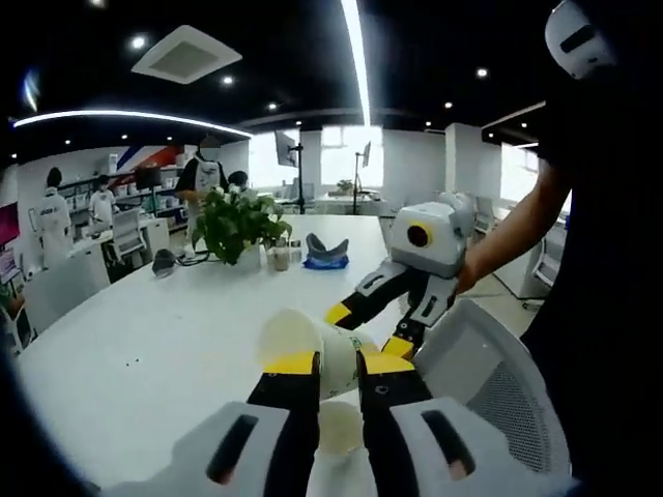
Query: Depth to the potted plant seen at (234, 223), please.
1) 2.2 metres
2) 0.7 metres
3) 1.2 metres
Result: 2)
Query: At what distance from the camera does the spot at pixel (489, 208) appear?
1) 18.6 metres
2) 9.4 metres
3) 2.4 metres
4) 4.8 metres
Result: 3)
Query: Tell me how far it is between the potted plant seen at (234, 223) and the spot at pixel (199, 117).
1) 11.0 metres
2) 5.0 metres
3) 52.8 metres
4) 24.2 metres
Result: 2)
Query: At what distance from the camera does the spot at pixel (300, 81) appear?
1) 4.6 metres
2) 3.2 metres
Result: 2)
